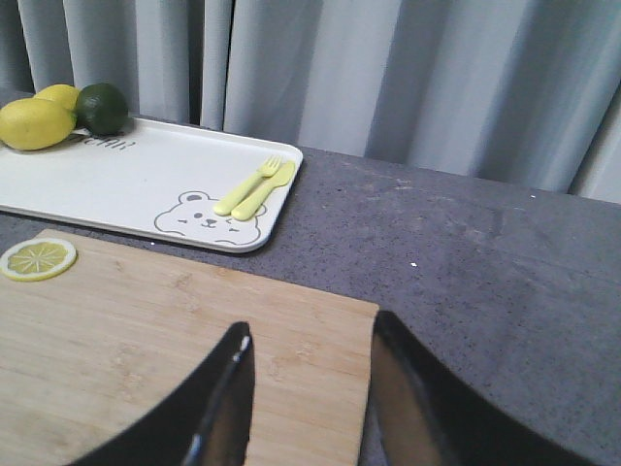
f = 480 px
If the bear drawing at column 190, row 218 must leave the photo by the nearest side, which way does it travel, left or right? left
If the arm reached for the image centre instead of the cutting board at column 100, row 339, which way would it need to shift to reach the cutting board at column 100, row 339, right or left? left
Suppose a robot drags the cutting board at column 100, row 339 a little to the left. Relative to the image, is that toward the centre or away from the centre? away from the centre
